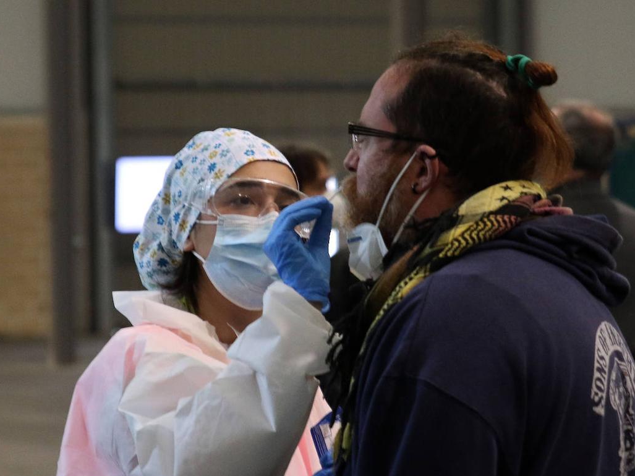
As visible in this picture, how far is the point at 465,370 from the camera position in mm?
2455

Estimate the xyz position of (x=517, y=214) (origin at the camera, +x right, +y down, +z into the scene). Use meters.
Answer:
(0.29, -0.03, 2.76)

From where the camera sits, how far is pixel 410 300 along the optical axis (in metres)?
2.56

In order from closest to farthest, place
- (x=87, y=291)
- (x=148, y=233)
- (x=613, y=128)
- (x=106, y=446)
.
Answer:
(x=106, y=446) → (x=148, y=233) → (x=613, y=128) → (x=87, y=291)

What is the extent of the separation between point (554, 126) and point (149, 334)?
1.23 meters

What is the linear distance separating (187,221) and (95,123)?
18.5 m

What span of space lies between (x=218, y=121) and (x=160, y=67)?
3.13 ft

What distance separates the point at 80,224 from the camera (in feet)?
73.2

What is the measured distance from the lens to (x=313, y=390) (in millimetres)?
3231

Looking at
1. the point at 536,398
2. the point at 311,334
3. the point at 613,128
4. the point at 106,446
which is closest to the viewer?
the point at 536,398

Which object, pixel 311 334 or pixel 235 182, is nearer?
pixel 311 334

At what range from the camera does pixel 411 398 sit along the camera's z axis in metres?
2.49

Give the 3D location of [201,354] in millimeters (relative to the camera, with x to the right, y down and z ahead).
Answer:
(-243, 245, 4081)

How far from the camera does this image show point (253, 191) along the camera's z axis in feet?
14.5

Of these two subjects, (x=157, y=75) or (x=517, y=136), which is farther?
(x=157, y=75)

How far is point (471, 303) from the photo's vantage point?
2.50 m

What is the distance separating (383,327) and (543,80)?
543mm

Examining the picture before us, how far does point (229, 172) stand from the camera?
14.2ft

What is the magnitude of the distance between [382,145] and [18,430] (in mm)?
10071

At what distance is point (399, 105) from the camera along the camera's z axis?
118 inches

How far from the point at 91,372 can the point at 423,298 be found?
5.19ft

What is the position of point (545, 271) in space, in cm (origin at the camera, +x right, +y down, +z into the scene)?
(32, 5, 271)

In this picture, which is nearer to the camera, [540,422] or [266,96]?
[540,422]
